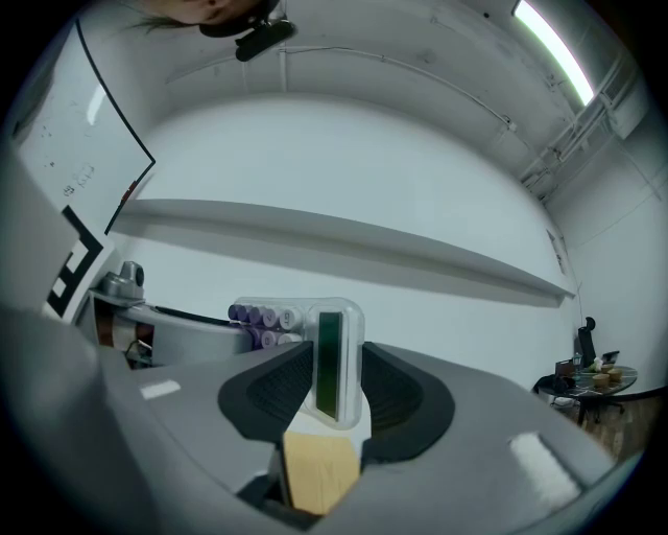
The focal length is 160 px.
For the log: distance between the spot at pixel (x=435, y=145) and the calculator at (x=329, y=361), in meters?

Straight line: 1.424 meters.

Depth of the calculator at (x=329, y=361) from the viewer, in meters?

I'd say 0.102 meters.

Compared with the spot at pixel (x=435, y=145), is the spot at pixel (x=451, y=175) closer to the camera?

yes

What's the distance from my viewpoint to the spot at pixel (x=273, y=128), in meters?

That's 0.697 meters.

